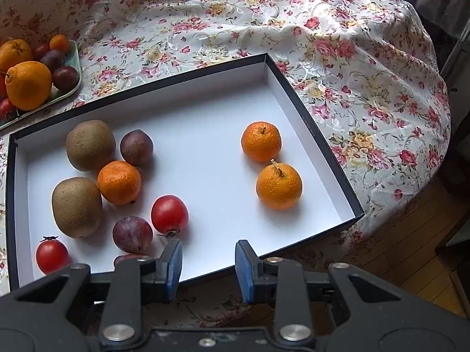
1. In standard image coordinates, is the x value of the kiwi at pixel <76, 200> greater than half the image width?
No.
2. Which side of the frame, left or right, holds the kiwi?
Left.
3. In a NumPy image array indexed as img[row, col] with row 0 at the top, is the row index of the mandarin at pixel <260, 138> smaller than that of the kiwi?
Yes.
